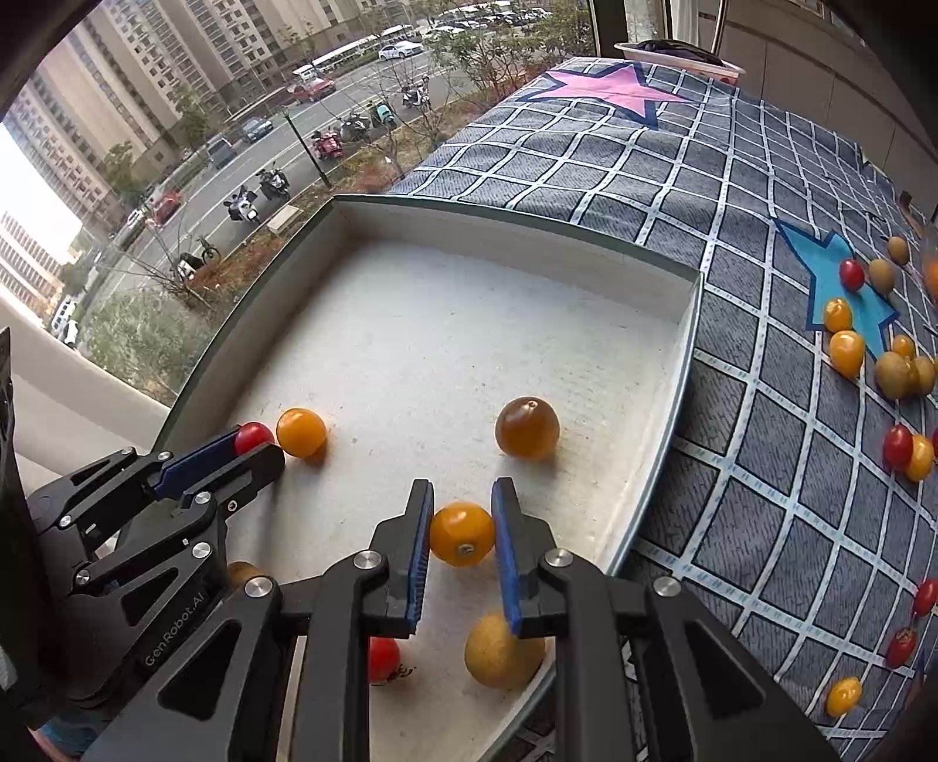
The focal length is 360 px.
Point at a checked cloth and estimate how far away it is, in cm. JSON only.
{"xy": [762, 350], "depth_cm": 12.5}
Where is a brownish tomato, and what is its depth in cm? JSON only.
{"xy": [527, 434], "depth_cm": 12.0}
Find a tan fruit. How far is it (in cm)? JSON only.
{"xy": [502, 649], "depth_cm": 8.8}
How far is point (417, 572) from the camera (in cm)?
7.8
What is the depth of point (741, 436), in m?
0.12
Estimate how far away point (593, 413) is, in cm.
13.5
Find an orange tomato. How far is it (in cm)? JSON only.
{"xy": [463, 533], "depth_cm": 10.3}
